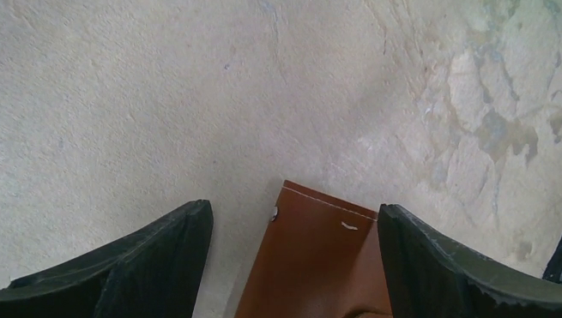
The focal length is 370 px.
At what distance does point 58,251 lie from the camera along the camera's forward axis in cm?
15.2

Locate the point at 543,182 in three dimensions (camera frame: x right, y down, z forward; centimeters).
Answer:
(16.3, 1.5, 21.6)

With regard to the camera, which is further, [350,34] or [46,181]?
[350,34]

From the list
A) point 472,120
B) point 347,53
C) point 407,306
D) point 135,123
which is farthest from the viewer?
point 472,120

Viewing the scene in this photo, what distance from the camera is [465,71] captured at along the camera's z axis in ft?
0.646

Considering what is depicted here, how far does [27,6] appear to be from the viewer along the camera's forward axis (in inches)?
5.71

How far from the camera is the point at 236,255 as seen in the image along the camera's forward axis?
6.68 inches

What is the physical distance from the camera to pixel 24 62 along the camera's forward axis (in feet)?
0.478

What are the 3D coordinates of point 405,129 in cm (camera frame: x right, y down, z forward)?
(6.5, -1.6, 18.9)

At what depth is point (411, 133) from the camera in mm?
190

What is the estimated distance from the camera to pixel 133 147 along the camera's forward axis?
0.514ft

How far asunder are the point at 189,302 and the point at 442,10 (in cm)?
18.6

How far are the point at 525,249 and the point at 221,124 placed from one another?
0.642 feet

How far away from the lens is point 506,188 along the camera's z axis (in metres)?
0.208

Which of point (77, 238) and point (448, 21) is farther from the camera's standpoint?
point (448, 21)

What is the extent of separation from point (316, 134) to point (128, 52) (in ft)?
0.288

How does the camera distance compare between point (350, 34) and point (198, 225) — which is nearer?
point (198, 225)

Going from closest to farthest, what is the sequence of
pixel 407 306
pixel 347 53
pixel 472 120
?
1. pixel 407 306
2. pixel 347 53
3. pixel 472 120

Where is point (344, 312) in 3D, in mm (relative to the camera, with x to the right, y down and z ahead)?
(27, 65, 156)

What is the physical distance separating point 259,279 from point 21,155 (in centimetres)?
10.3

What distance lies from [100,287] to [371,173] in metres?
0.138

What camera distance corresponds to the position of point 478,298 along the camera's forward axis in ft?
0.203

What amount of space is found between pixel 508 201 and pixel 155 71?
0.669ft
